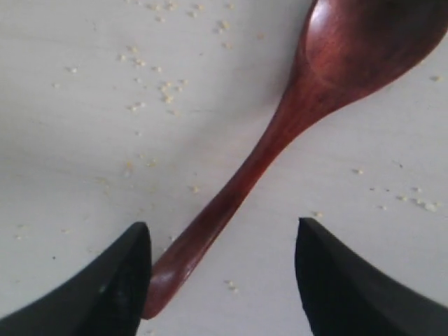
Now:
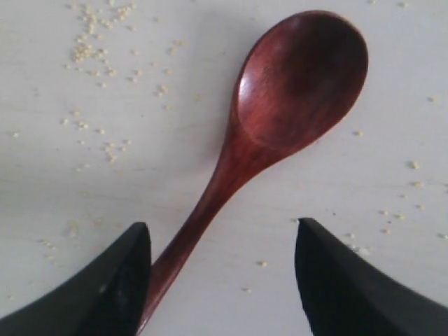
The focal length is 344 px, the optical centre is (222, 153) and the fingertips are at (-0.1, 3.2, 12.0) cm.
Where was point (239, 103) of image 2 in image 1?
[308, 39]
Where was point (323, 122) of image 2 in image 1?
[400, 63]
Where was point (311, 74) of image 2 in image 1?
[393, 8]
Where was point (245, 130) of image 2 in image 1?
[312, 70]
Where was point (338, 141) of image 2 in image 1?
[414, 86]
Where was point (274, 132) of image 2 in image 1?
[344, 73]
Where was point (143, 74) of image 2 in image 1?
[204, 9]
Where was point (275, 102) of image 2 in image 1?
[348, 40]
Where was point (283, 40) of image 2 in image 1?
out of view
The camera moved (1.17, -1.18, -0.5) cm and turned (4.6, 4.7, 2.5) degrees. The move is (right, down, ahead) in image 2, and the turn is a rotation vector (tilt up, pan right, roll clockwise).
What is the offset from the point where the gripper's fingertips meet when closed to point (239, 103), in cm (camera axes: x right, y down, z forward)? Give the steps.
In image 1: (308, 39)
Lens distortion: small
Without the rotation = (308, 39) rotated by (-4.6, -4.7, -2.5) degrees = (273, 68)
Shift in y = 68 - 103 = -35 px
Pixels from centre = 68 - 153 = -85 px
Depth = (focal length * move down - pixels from centre * move ahead) / shift = (344 * (-1.18) - (-85) * (-0.5)) / (-35) = (-405.92 - 42.5) / (-35) = -448.42 / (-35) = 12.8 cm
Right of the camera = (x - centre x) * depth / focal length = (239 - 222) * 12.8 / 344 = 0.6 cm
Down from the camera = (y - centre y) * depth / focal length = (103 - 153) * 12.8 / 344 = -1.9 cm
Offset = (right, down, depth) - fingertips = (0.6, -1.9, 12.8) - (-0.1, 3.2, 12.0) = (0.7, -5.1, 0.8) cm
Would the fingertips close on that exact spot? no
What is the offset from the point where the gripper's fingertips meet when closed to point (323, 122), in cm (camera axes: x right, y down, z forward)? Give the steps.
In image 1: (400, 63)
Lens distortion: small
Without the rotation = (400, 63) rotated by (-4.6, -4.7, -2.5) degrees = (360, 88)
Shift in x = 360 - 323 = 37 px
Pixels from centre = 360 - 222 = 138 px
Depth = (focal length * move right - pixels from centre * move ahead) / shift = (344 * 1.17 - 138 * (-0.5)) / 37 = (402.48 - (-69)) / 37 = 471.48 / 37 = 12.7 cm
Right of the camera = (x - centre x) * depth / focal length = (323 - 222) * 12.7 / 344 = 3.7 cm
Down from the camera = (y - centre y) * depth / focal length = (122 - 153) * 12.7 / 344 = -1.1 cm
Offset = (right, down, depth) - fingertips = (3.7, -1.1, 12.7) - (-0.1, 3.2, 12.0) = (3.8, -4.3, 0.7) cm
Would the fingertips close on that exact spot? no
